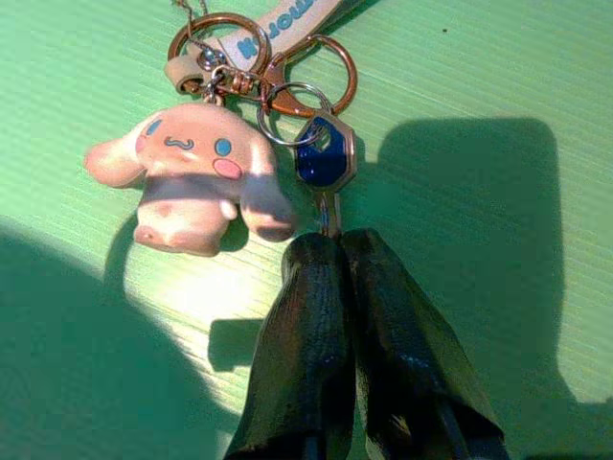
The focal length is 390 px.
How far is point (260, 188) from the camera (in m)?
0.103
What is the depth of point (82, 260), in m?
0.117
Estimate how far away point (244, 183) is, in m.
0.102
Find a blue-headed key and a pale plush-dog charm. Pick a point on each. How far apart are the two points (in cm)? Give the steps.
Blue-headed key: pixel (324, 157), depth ≈ 10.3 cm
Pale plush-dog charm: pixel (192, 177), depth ≈ 10.5 cm
Difference across the image ≈ 3.6 cm
Depth difference = 10.5 − 10.3 = 0.2 cm
Distance = √(difference across the image² + depth difference²) = √(3.6² + 0.2²) = 3.6 cm
